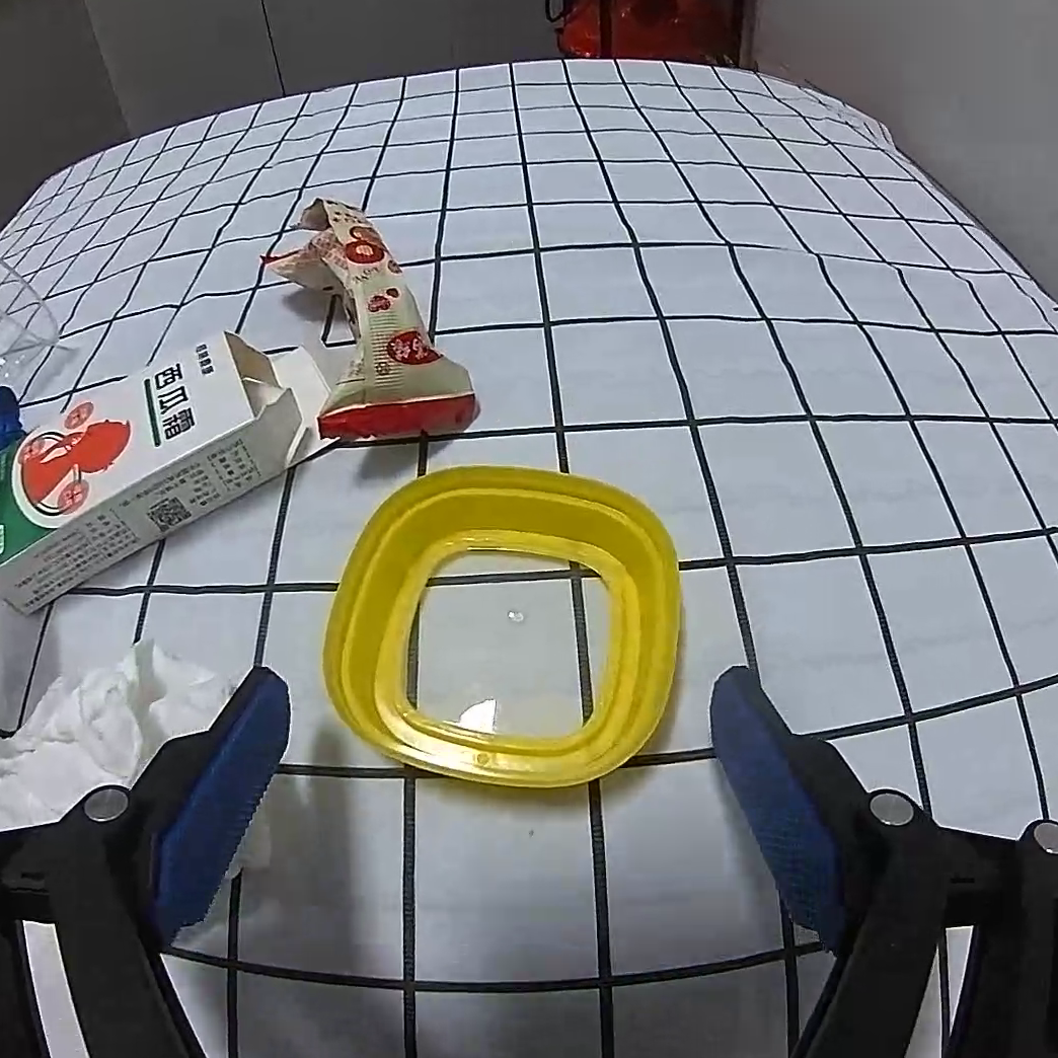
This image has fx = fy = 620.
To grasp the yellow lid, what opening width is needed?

7.4cm

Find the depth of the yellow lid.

15.1cm

